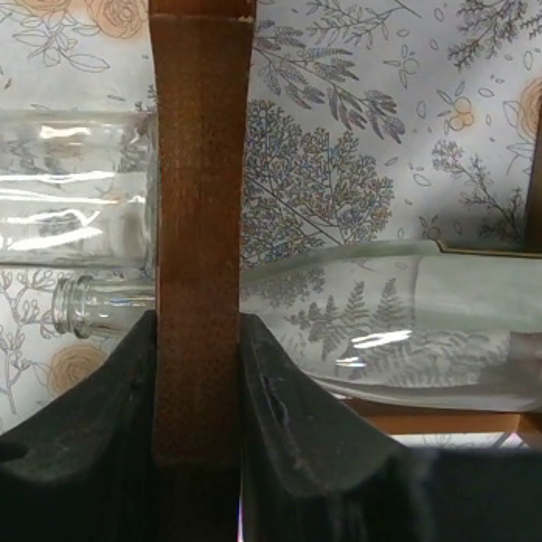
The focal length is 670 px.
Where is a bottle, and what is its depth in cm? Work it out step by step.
Location: (434, 325)
Opposite edges: (448, 407), (454, 246)
Apparent size = √((454 − 448)² + (407 − 246)²) = 161 px
True size ≈ 8.2 cm
Depth = focal length × true size / apparent size = 670 × 8.2 / 161 = 34.1 cm
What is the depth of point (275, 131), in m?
0.364
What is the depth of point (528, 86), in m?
0.365
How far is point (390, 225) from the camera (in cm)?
38.1
